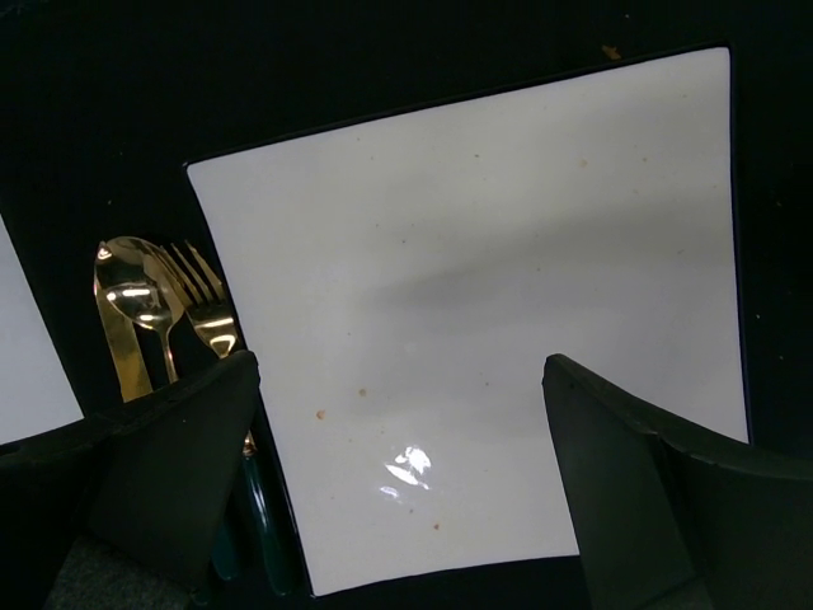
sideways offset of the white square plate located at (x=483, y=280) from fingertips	right: 3 centimeters
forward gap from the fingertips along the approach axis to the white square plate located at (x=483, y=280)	7 centimeters
